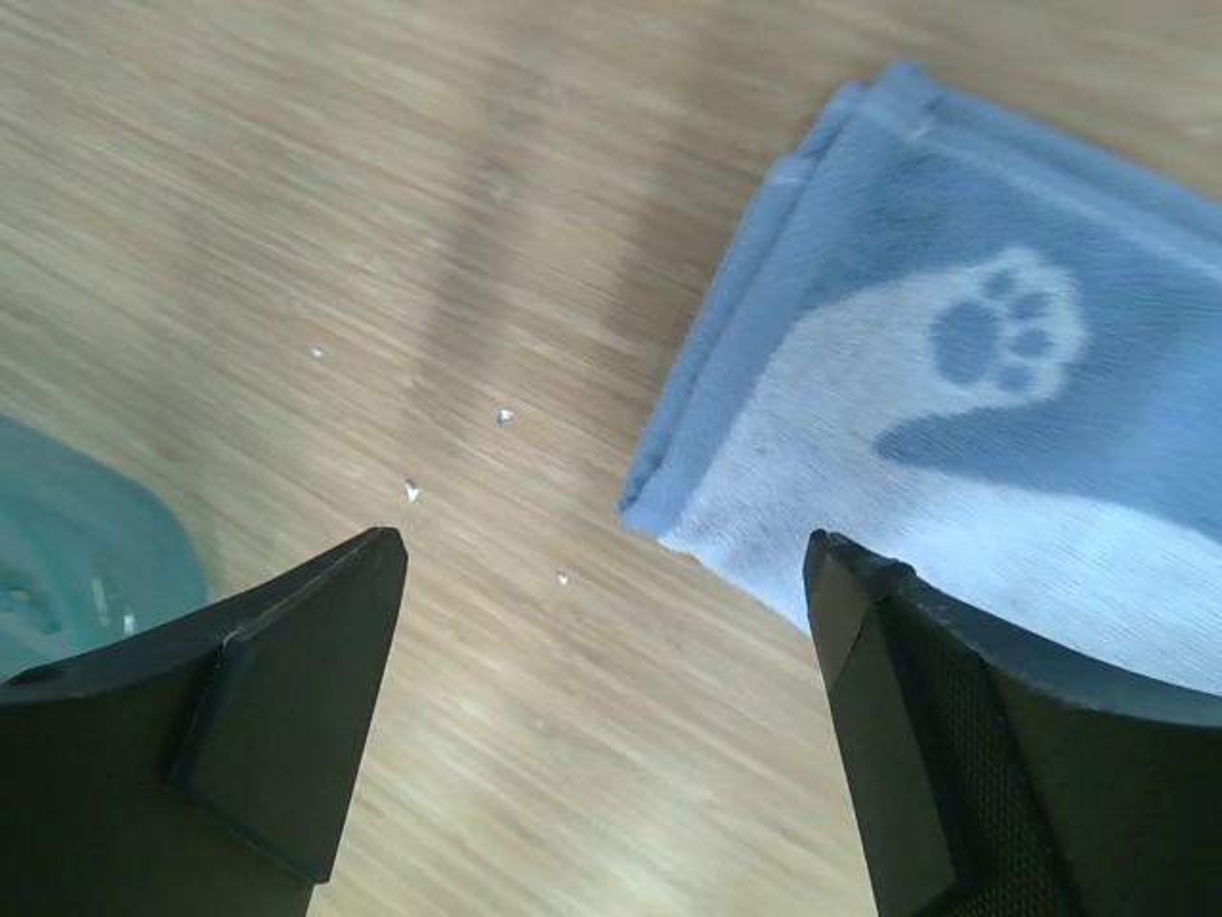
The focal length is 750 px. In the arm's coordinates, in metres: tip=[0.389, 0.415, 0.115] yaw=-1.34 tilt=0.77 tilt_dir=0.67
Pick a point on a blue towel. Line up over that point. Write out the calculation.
Blue towel: pixel (951, 354)
Where the gripper would land: (699, 477)
Error right in the image ≈ 0.064 m
Error up in the image ≈ 0.036 m
Image right, in the arm's axes = (cos(yaw), sin(yaw)) = (cos(-1.34), sin(-1.34)) = (0.229, -0.973)
Image up, in the arm's axes = (-sin(yaw), cos(yaw)) = (0.973, 0.229)
Move = error right × image right + error up × image up = 0.064 × (0.229, -0.973) + 0.036 × (0.973, 0.229) = (0.050, -0.054) m
Goal = tip + move = (0.389, 0.415) + (0.050, -0.054) = (0.439, 0.361) m
Distance to move = √(0.050² + (-0.054)²) = 0.074 m
Lined up before the move (within 0.02 m)? 0.074 ≥ 0.02, so no
